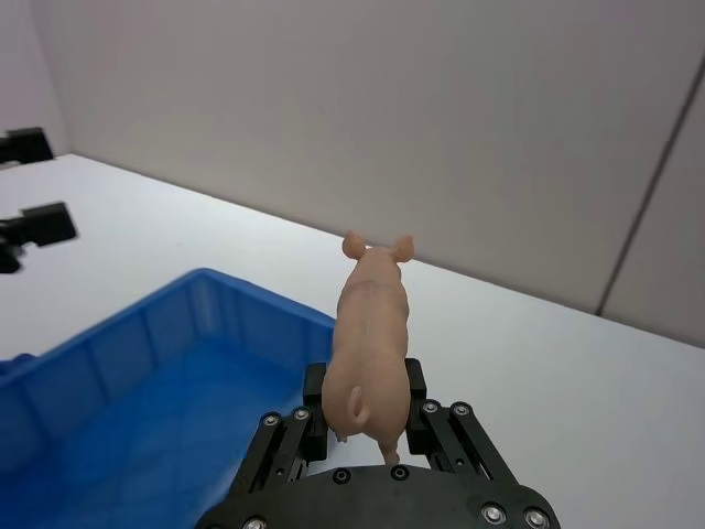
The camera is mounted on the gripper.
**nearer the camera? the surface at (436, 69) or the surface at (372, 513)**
surface at (372, 513)

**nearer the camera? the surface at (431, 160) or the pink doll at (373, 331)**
pink doll at (373, 331)

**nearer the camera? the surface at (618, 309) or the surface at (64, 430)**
surface at (64, 430)

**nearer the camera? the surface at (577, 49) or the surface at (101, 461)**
surface at (101, 461)

